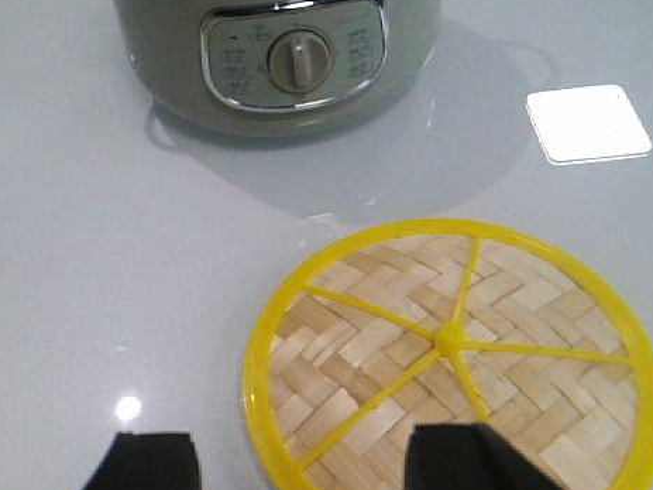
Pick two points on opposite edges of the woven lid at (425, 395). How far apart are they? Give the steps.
Actual size ≈ 21.9 cm
Edge pixels: (255, 444), (644, 334)
Size in pixels = √((644 - 255)² + (444 - 334)²) = 404 px
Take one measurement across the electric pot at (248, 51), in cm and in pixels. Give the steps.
Actual size ≈ 21.8 cm
Edge pixels: (129, 52), (429, 52)
Size in pixels = 429 - 129 = 300 px
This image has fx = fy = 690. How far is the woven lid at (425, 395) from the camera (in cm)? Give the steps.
Depth = focal length · actual size / size in pixels = 690 · 21.9 / 404 = 37.4 cm
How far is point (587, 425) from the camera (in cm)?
34.4
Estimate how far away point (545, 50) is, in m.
0.573
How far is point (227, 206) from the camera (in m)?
0.493
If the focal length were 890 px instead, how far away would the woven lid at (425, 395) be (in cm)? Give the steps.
Depth = focal length · actual size / size in pixels = 890 · 21.9 / 404 = 48.2 cm
